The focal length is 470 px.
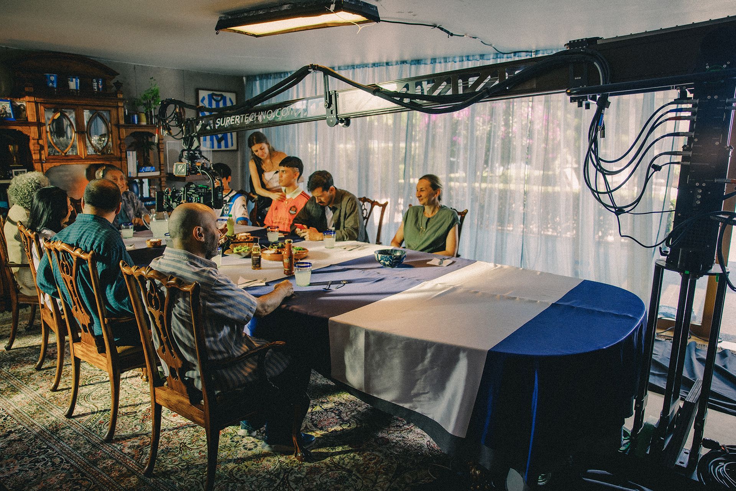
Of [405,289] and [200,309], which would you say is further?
[405,289]

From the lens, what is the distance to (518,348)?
5.16ft

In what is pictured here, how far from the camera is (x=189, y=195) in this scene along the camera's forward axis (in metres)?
2.45

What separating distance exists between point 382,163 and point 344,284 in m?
3.15

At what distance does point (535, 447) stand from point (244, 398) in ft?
3.61

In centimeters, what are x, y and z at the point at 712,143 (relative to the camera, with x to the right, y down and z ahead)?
(109, -33, 149)

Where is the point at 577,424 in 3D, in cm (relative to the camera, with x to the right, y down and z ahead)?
(70, 60, 158)

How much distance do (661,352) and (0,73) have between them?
610 cm

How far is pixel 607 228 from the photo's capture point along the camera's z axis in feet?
12.9

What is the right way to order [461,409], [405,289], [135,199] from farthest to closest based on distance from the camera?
[135,199] > [405,289] > [461,409]

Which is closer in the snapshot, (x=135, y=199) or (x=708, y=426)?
(x=708, y=426)

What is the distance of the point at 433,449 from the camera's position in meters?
2.21

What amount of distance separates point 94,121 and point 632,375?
5112mm

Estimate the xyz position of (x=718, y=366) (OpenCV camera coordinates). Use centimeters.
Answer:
(230, 79, 308)

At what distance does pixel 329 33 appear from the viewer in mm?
3582

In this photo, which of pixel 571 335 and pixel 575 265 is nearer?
pixel 571 335

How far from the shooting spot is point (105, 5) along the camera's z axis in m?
2.89

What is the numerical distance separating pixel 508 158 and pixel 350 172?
195cm

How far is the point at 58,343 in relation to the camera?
2.71 m

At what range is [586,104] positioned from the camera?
1.55 m

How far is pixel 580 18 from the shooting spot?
2.89m

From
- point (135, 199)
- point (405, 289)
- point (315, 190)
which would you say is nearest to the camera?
point (405, 289)

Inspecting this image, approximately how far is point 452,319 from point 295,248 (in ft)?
4.36
